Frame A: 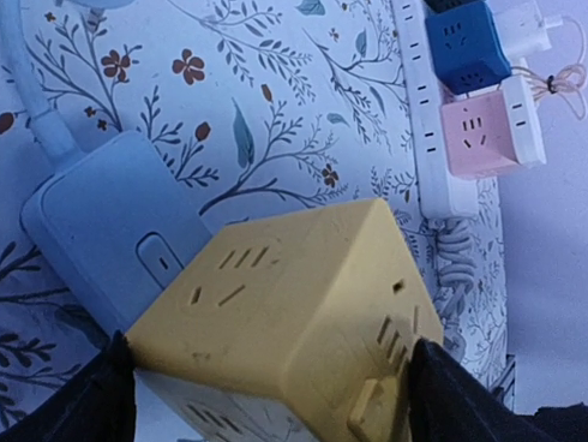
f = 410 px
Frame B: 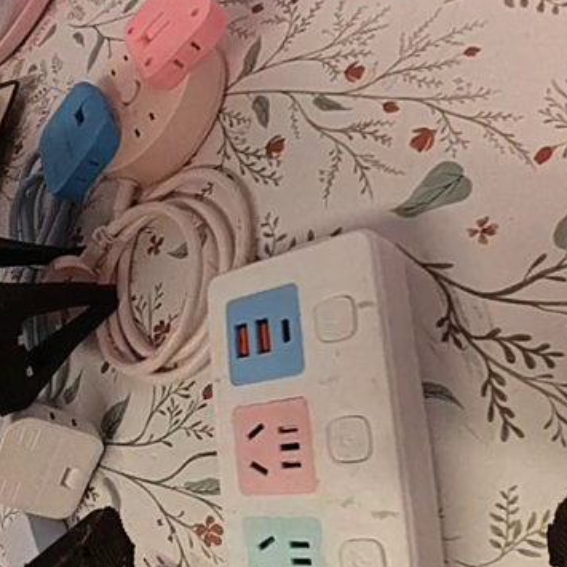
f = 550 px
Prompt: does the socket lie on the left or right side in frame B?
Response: left

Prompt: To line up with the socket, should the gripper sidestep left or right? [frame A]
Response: right

